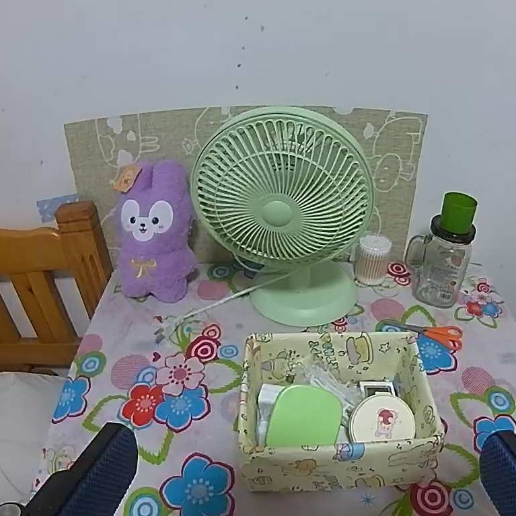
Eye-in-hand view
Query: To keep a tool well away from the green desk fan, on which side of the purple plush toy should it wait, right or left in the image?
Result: Left
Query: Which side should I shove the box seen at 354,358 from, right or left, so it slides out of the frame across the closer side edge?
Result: Left
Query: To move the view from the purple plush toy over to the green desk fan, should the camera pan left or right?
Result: Right
